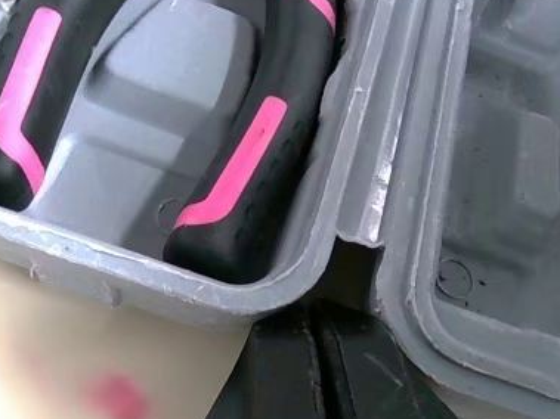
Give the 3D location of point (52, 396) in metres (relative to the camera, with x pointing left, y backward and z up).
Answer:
(0.037, -0.091, -0.030)

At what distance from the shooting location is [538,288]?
0.375 feet

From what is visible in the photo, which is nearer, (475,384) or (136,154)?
(475,384)

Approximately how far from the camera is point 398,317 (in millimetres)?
77

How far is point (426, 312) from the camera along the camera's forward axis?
0.08 meters

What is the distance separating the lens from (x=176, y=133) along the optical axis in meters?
0.10

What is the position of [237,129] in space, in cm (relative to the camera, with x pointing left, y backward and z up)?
(0.7, -9.3, 1.3)

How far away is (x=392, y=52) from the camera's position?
9.8 cm

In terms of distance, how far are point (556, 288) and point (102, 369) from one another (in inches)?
3.43

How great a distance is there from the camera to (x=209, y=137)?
10.4cm

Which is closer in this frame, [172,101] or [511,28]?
[172,101]

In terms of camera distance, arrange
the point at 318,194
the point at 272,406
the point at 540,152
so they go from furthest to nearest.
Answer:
1. the point at 540,152
2. the point at 318,194
3. the point at 272,406

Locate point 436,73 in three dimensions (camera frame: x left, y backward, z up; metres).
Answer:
(-0.026, -0.099, 0.022)

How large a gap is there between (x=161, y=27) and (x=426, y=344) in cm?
7.3

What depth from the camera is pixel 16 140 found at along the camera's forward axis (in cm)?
8.1

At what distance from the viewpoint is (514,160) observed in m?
0.12

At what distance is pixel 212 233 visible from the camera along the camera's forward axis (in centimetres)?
8.1

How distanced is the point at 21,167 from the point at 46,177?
0.01 metres

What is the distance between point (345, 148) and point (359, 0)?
3.5 cm

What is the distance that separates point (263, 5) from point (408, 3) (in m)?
0.03

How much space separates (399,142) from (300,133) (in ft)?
0.05

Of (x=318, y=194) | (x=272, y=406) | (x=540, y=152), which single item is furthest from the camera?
(x=540, y=152)
